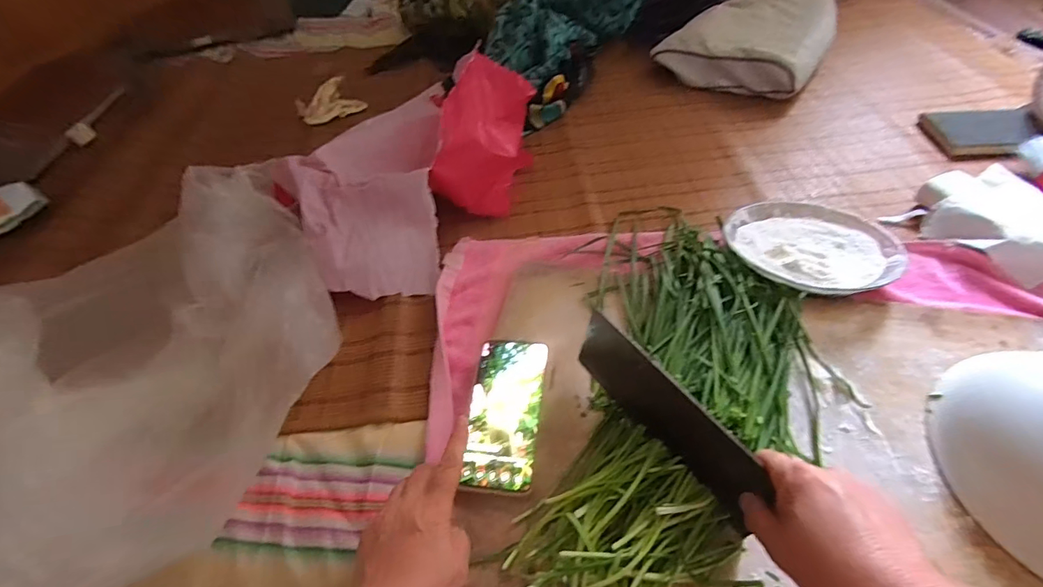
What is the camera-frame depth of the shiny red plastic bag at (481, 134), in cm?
67.4
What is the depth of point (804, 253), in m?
0.512
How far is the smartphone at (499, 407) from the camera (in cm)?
45.3
